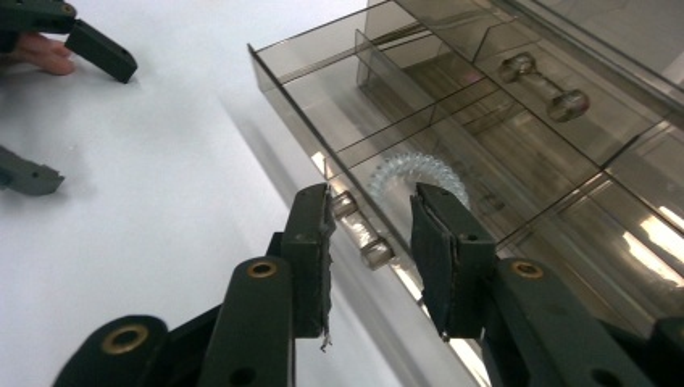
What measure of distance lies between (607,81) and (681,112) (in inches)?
0.88

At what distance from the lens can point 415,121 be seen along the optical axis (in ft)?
0.709

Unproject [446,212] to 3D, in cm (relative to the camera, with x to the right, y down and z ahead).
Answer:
(2.6, 0.5, 8.8)

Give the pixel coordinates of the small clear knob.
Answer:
[363, 234]

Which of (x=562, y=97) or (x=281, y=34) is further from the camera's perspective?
(x=281, y=34)

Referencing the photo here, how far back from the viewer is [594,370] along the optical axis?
4.8 centimetres

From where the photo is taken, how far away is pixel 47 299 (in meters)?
0.164

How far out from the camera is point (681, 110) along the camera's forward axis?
10.6 cm

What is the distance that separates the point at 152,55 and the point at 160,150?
9.8 centimetres

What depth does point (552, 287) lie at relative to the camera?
0.065m

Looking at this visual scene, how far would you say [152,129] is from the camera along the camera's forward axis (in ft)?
0.738

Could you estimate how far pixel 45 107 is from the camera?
230 mm

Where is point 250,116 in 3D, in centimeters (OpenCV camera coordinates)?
(-6.1, -5.1, 23.6)

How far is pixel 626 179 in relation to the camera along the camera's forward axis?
12.8 centimetres

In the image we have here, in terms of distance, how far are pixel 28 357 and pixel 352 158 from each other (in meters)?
0.183

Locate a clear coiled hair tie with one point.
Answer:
(420, 173)

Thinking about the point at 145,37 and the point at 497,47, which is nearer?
the point at 497,47

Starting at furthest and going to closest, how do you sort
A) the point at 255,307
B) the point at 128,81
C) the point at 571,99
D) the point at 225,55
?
the point at 225,55 → the point at 128,81 → the point at 571,99 → the point at 255,307

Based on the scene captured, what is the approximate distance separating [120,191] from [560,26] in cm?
22.6
